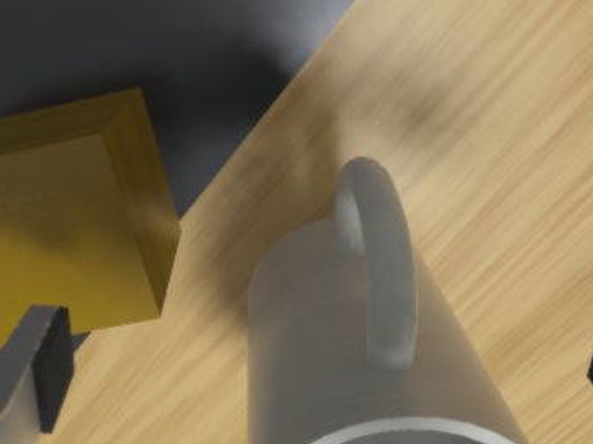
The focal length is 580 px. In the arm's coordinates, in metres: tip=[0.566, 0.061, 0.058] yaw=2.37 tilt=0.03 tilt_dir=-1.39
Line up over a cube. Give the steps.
Cube: pixel (51, 217)
Spot straight below the gripper: (299, 183)
Gap right in the image ≈ -0.066 m
Gap up in the image ≈ 0.010 m, ignoring height (the point only appears below the landing spot because of the viewpoint)
Image right, in the arm's axes = (cos(yaw), sin(yaw)) = (cos(2.37), sin(2.37)) = (-0.717, 0.697)
Image up, in the arm's axes = (-sin(yaw), cos(yaw)) = (-0.697, -0.717)
Move = gap right · image right + gap up · image up = -0.066 · (-0.717, 0.697) + 0.010 · (-0.697, -0.717) = (0.040, -0.053) m
Target = tip + move = (0.566, 0.061) + (0.040, -0.053) = (0.606, 0.008) m
Distance to move = √(0.040² + (-0.053)²) = 0.066 m
Lined up before moving (within 0.02 m)? 0.066 ≥ 0.02, so no
